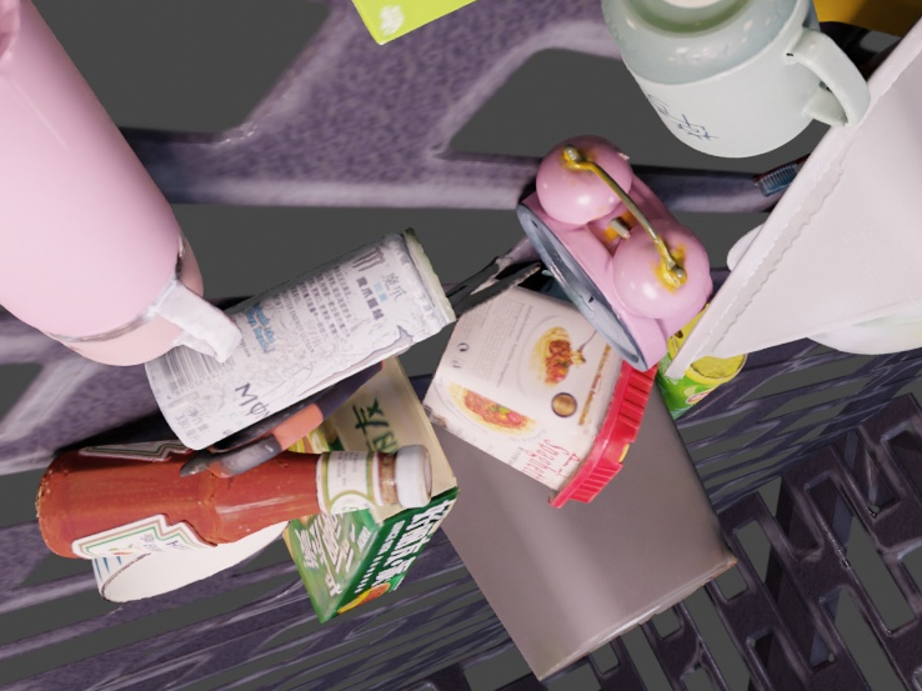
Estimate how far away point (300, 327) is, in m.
0.554
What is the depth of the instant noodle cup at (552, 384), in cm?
72.0
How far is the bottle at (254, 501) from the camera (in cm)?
63.4
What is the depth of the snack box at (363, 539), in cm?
77.3
